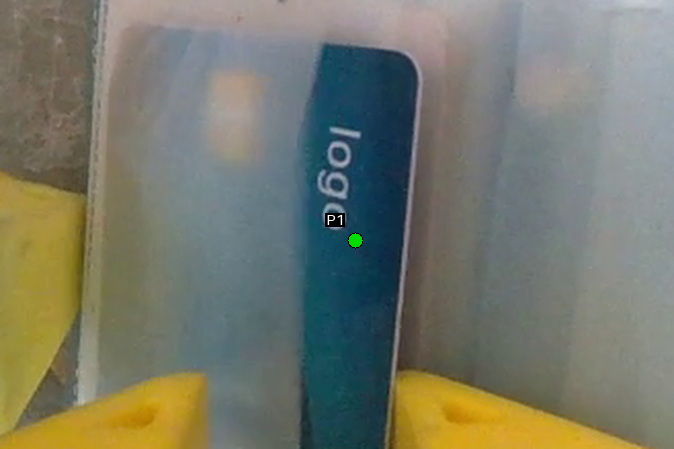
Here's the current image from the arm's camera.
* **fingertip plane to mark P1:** 0.011 meters
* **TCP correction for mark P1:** right 0.007 meters / up 0.016 meters
